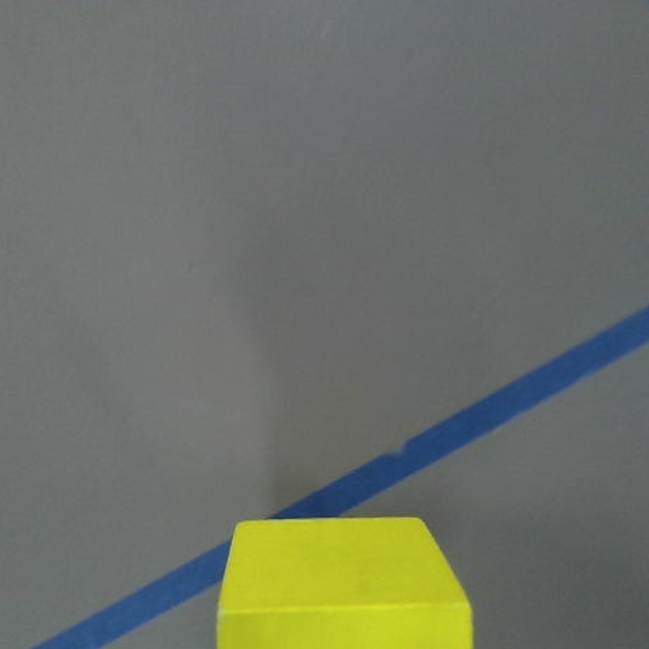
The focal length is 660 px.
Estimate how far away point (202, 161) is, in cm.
18.1
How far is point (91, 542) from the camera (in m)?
0.19
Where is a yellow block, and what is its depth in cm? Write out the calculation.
Position in the image: (325, 597)
Edges: (221, 598), (465, 598)
Size in pixels = 465 - 221 = 244 px
Real size ≈ 4.8 cm
Depth = focal length × real size / size in pixels = 660 × 4.8 / 244 = 13.0 cm
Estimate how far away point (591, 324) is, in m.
0.19
